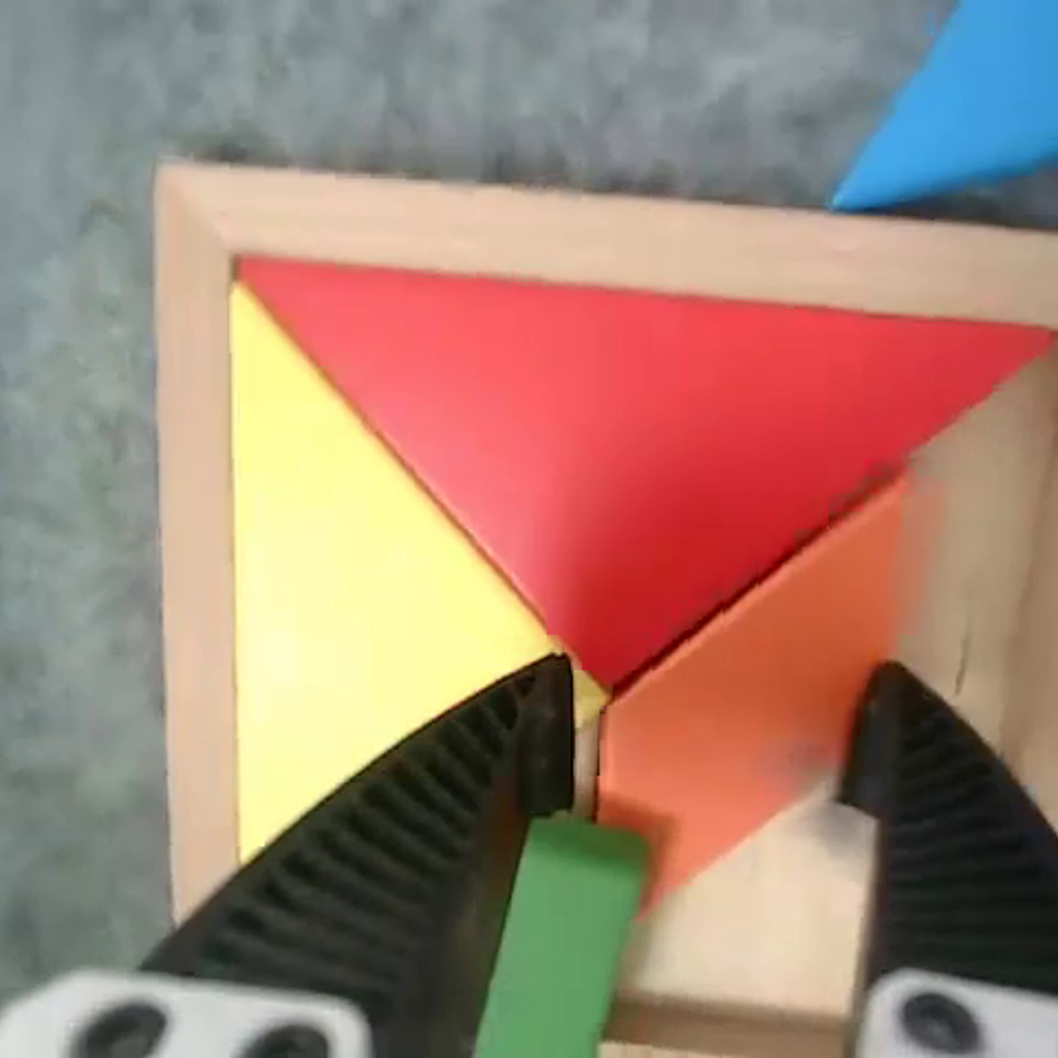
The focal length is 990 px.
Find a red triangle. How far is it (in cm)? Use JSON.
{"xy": [633, 446], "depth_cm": 11.8}
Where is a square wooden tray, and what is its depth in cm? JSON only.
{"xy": [741, 968], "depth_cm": 14.2}
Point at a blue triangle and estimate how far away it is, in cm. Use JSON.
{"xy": [1026, 87], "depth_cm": 10.7}
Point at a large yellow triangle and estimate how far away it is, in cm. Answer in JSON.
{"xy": [375, 616], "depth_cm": 12.6}
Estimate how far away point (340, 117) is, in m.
0.121
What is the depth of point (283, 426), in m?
0.122
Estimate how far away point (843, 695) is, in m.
0.124
